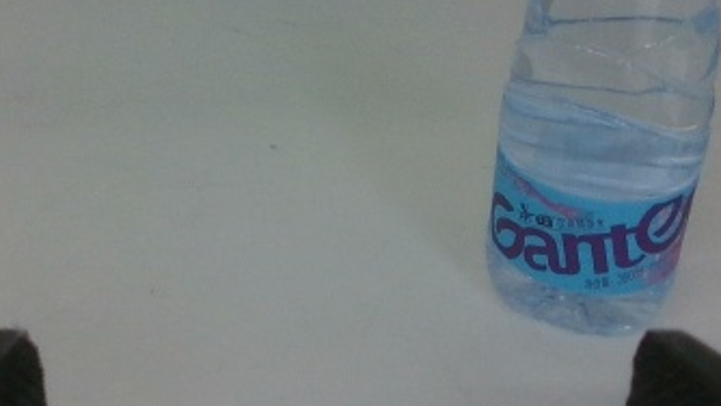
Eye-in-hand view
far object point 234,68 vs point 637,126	point 234,68
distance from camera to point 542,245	0.330 m
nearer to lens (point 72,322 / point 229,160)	point 72,322
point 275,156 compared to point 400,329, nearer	point 400,329
